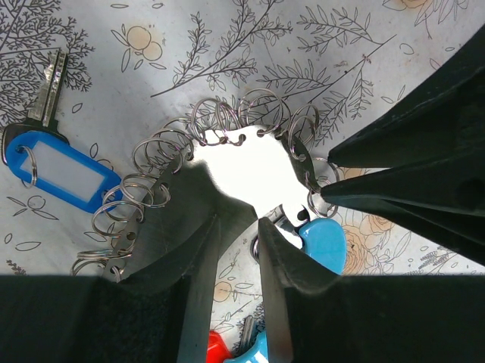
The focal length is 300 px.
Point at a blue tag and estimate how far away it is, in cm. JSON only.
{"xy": [70, 175], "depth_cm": 13.0}
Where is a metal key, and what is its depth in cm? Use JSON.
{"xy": [39, 120], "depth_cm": 12.3}
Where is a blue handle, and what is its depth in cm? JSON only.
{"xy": [322, 234], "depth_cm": 16.5}
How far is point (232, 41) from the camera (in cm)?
14.0
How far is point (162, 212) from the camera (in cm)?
14.7
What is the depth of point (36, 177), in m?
0.12
